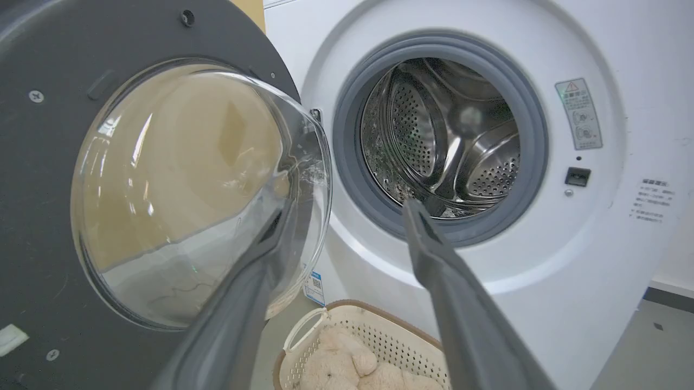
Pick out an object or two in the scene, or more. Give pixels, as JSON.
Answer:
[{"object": "door", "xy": [43, 179]}]

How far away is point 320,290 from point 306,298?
0.12m

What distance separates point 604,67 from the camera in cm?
25.8

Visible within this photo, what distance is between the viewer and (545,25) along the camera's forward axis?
0.922 feet

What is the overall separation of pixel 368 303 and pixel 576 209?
1.438ft

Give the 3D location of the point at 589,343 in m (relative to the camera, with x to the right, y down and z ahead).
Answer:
(0.347, 0.213, 0.357)

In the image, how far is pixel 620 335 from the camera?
33.0cm

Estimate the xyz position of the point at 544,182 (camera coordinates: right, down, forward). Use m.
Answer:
(0.261, -0.015, 0.341)

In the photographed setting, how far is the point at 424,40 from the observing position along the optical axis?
361mm

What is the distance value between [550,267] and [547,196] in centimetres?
10.2

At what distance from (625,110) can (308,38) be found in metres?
0.44

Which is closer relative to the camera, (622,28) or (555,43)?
(622,28)

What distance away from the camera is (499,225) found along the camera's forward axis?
394 millimetres

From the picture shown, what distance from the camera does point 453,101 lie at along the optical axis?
724 millimetres

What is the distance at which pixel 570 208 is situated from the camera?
331mm

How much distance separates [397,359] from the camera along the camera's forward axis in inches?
21.46

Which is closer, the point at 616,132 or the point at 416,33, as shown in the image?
the point at 616,132

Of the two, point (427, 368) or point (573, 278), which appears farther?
point (427, 368)
